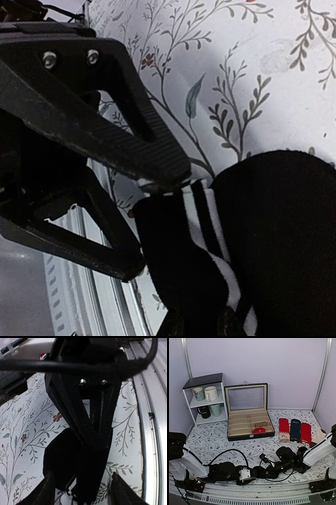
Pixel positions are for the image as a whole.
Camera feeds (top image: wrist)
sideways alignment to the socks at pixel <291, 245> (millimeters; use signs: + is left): -32
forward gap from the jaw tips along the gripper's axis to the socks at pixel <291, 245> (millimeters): 10
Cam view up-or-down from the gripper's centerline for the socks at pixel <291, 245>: up
